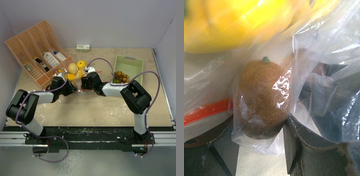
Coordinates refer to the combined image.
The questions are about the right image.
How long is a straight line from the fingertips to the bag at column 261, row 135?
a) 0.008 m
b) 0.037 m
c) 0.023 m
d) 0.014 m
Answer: b) 0.037 m
